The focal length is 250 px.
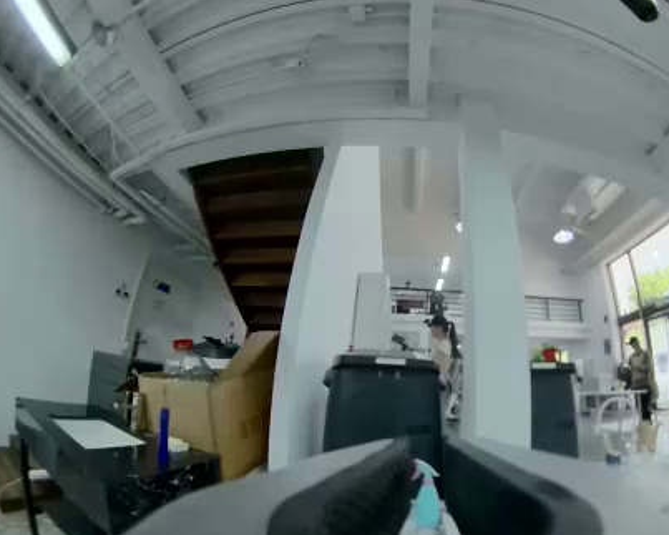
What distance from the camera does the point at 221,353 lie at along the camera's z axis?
2.040 metres

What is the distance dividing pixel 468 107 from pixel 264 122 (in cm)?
128.8

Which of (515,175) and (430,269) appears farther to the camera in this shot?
(430,269)

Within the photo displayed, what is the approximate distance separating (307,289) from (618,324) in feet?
26.775

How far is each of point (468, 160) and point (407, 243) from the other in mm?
5677

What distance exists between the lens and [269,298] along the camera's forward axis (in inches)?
112.61

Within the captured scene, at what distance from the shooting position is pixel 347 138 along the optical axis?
1643 mm

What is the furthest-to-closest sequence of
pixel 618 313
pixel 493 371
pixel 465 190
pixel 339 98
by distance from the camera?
pixel 618 313 → pixel 339 98 → pixel 465 190 → pixel 493 371

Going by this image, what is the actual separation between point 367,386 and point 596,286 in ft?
26.441

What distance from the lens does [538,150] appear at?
124.2cm

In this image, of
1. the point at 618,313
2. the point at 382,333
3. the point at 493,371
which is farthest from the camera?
the point at 618,313

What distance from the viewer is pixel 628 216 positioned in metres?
3.298

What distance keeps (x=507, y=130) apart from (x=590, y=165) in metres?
0.685

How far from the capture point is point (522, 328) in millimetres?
725

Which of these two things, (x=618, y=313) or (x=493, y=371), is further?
(x=618, y=313)

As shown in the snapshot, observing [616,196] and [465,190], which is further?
[616,196]

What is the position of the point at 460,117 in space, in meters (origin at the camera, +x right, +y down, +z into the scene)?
(0.679, -0.934, 1.299)

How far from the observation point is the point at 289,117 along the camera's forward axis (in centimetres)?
159.5

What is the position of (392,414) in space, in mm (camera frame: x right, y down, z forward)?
(225, 636, 947)

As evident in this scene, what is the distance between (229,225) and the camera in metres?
2.598

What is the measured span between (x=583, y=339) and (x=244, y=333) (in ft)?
25.652

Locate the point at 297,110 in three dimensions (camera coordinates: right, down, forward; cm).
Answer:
(-27.4, -100.5, 159.3)

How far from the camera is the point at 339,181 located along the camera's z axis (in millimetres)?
1715
